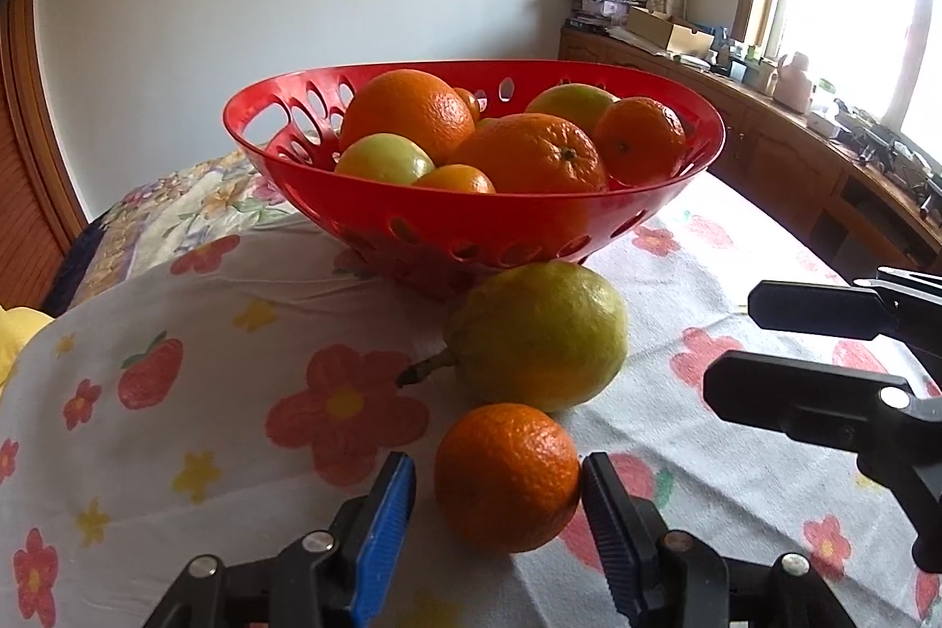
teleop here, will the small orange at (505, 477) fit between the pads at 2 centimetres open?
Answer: No.
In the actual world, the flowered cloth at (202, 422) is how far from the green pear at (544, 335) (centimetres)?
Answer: roughly 15.2 centimetres
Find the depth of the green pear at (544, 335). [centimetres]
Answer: Looks like 12.6 centimetres.
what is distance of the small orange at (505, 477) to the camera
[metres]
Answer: Depth: 0.102 metres.
